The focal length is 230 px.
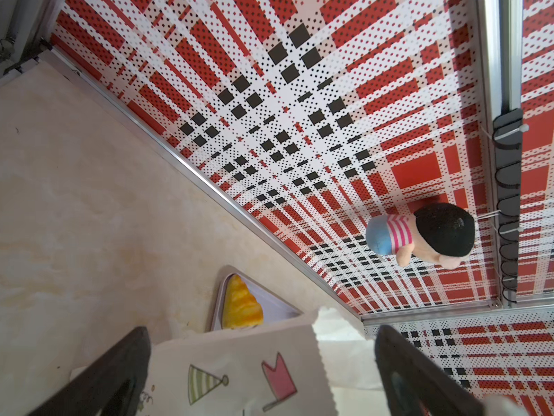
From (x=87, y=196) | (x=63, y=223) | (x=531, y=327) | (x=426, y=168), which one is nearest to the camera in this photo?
(x=63, y=223)

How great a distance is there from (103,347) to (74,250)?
10.5 centimetres

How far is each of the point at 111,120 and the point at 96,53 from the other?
0.093 meters

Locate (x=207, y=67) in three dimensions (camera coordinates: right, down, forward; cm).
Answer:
(-10.2, -19.4, 33.4)

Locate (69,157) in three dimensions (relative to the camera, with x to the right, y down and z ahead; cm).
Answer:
(-25.8, -5.9, 27.1)

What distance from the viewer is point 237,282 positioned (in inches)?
16.33

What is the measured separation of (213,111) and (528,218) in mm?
667

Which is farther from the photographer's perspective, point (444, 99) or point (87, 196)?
point (444, 99)

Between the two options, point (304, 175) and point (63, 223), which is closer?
point (63, 223)

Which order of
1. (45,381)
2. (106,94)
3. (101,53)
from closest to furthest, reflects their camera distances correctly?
1. (45,381)
2. (101,53)
3. (106,94)

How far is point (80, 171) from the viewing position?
0.276m

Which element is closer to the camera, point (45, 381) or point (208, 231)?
point (45, 381)

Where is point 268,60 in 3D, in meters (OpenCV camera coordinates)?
(-0.013, -0.193, 0.324)

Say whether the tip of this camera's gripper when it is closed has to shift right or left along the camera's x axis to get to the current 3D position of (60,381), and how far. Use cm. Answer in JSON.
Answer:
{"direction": "left", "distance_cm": 19.8}

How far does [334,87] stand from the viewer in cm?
34.9

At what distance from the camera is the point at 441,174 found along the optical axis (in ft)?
1.502

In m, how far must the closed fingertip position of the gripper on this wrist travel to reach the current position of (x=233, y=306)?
0.321

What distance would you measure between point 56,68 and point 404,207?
2.151ft

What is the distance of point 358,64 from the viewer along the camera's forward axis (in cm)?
32.1

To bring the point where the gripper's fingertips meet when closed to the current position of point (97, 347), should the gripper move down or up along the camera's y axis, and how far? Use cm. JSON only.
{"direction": "down", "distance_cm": 9.1}

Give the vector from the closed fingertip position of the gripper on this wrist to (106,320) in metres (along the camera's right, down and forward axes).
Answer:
(-0.186, 0.069, 0.156)

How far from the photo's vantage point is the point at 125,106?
37.5 cm

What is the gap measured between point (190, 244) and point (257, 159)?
0.658ft

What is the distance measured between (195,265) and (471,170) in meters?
0.509

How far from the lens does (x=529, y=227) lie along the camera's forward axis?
541mm

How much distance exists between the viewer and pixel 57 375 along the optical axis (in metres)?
0.207

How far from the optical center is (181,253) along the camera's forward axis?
0.361 m
